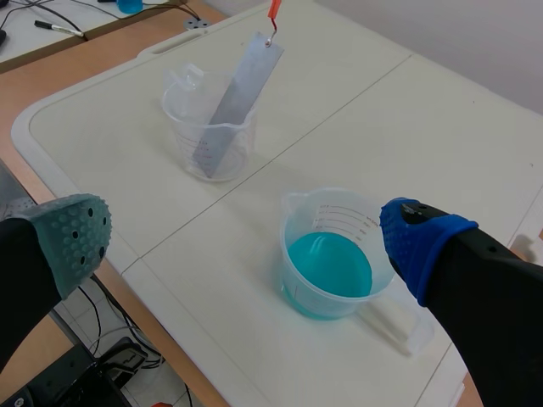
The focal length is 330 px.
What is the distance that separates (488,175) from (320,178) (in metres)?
0.211

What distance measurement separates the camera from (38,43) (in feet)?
2.683

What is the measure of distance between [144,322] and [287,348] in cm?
12.4

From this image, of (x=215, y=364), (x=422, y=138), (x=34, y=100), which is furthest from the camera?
(x=34, y=100)

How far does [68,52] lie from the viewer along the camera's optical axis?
826 mm

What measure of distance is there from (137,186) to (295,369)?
241 mm

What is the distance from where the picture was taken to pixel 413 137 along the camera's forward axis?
0.433 metres

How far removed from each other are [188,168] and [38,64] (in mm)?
704

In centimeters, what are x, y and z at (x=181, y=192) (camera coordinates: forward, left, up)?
(35.6, 10.2, 0.9)

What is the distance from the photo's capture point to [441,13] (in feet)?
1.973

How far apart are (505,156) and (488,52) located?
278 millimetres

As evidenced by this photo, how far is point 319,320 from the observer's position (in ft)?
0.951

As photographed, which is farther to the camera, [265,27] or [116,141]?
[265,27]

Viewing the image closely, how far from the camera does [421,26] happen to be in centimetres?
63.9

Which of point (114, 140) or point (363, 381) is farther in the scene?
point (114, 140)

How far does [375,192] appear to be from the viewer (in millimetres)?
377

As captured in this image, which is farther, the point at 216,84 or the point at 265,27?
the point at 265,27

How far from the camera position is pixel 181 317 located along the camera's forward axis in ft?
0.928

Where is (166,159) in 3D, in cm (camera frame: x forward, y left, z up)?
(37.9, 12.5, 4.8)

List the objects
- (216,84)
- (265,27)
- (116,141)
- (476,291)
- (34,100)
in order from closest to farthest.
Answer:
(476,291)
(216,84)
(116,141)
(265,27)
(34,100)

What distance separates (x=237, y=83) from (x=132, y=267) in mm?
204

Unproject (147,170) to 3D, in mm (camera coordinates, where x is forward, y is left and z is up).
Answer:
(369, 144, 35)

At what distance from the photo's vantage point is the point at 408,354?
0.282 m
